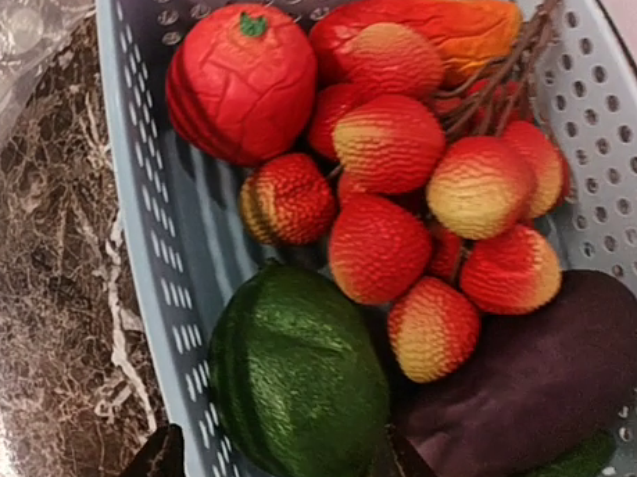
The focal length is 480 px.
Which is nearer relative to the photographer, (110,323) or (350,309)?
(350,309)

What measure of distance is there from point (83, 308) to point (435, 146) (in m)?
0.163

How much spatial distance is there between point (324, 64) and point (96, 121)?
0.114m

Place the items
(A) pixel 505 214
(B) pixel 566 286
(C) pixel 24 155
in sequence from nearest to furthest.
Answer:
(A) pixel 505 214
(B) pixel 566 286
(C) pixel 24 155

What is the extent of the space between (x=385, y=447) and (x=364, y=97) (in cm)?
13.8

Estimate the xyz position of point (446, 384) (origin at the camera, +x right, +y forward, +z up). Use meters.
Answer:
(0.049, 0.173, -0.056)

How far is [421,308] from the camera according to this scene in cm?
16.9

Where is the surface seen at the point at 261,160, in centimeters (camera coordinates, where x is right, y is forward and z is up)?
(-2.3, 19.4, 3.2)

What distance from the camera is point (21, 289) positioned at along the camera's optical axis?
0.623 ft

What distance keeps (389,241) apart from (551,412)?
3.60 inches

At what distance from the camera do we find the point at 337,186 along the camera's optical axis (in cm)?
19.7

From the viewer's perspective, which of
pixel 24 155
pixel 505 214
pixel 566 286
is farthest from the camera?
pixel 24 155

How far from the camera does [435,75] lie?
0.565 ft

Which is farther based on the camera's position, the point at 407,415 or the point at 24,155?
the point at 24,155

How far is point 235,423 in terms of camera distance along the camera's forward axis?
0.150 m

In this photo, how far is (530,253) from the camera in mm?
167

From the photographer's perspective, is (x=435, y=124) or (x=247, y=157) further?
(x=247, y=157)

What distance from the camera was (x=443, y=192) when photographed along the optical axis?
0.518 ft

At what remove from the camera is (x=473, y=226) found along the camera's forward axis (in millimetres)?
156

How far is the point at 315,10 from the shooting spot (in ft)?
0.693

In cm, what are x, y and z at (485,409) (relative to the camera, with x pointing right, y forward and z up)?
(6.2, 16.1, -6.3)

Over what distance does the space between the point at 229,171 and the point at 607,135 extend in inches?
7.07

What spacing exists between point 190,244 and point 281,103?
78mm
